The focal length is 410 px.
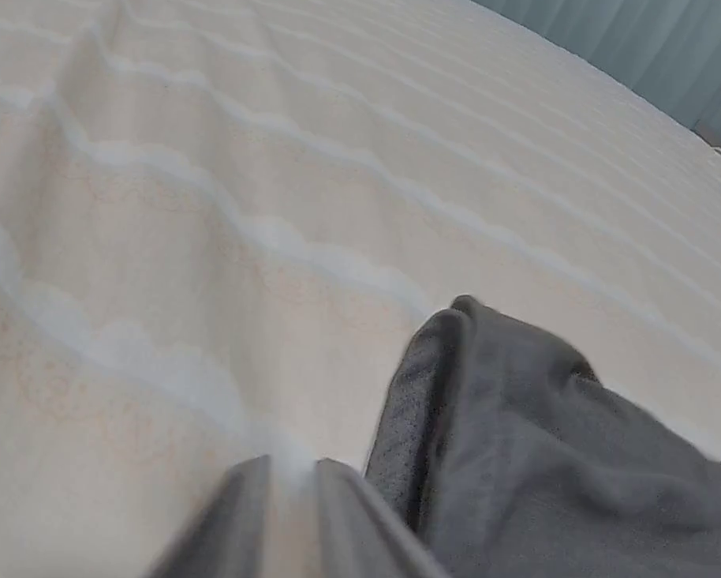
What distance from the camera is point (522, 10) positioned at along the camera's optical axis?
4.050ft

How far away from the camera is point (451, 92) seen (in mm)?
352

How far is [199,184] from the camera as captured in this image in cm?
15.1

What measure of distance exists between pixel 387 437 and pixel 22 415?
0.10m

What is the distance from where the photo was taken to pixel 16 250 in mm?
101

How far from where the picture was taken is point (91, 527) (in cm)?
7.5

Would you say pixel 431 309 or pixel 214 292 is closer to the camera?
pixel 214 292

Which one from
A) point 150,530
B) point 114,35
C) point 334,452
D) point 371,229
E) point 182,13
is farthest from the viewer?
point 182,13

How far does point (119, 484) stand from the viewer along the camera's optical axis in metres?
0.08

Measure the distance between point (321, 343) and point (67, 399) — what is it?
0.08m

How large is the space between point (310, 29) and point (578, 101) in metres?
0.46

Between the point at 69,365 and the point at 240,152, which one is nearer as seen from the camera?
the point at 69,365

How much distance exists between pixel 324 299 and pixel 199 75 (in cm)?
16.5

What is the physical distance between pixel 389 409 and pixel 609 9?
1.68 meters

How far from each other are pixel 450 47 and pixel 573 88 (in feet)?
0.97

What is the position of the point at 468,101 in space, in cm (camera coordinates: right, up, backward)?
(10.3, 16.9, -35.3)

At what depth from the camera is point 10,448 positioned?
0.246 feet

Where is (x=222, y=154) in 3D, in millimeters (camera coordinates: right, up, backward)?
(-63, 62, -176)

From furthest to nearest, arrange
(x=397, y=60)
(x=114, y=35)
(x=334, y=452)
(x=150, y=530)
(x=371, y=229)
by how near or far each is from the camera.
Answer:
(x=397, y=60) → (x=114, y=35) → (x=371, y=229) → (x=334, y=452) → (x=150, y=530)

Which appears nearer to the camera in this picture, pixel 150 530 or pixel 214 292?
pixel 150 530

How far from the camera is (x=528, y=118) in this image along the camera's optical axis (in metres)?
0.39

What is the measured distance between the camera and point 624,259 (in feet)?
0.90

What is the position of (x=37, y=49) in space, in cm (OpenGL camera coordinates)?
(-19.7, 15.0, -17.9)
